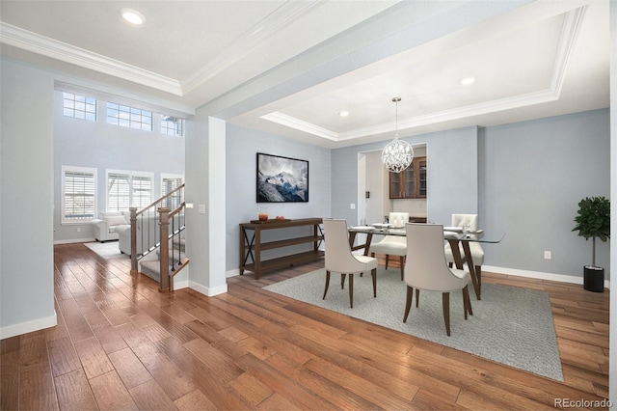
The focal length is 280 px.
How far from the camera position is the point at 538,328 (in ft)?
8.14

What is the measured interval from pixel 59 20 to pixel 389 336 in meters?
3.58

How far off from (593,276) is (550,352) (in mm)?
2251

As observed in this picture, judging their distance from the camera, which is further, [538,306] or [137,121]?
[137,121]

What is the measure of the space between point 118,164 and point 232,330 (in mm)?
8308

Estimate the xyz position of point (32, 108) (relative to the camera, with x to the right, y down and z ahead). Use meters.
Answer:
(-2.45, -0.86, 2.45)

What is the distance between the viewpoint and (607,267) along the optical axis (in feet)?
12.3

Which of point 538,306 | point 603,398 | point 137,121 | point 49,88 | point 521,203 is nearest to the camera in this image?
point 603,398

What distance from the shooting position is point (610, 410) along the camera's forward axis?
131cm

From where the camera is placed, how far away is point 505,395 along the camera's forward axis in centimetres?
164

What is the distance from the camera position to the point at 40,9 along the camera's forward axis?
75.5 inches

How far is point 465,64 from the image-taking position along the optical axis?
109 inches

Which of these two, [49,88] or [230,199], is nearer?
[49,88]

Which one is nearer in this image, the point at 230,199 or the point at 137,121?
the point at 230,199

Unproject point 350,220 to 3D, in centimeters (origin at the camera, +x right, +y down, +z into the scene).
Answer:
(93, 33, 611)

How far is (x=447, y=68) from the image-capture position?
113 inches

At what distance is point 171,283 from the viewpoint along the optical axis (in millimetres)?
3617

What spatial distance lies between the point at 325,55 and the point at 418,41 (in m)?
0.68

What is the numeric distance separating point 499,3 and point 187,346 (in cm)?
311

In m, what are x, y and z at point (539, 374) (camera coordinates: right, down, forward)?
(1.53, 1.12, 1.82)

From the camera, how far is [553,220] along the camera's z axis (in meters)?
4.06

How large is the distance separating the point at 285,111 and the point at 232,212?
1811 millimetres

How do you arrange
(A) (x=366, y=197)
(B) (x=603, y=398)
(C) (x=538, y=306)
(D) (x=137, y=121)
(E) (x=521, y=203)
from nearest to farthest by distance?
(B) (x=603, y=398)
(C) (x=538, y=306)
(E) (x=521, y=203)
(A) (x=366, y=197)
(D) (x=137, y=121)
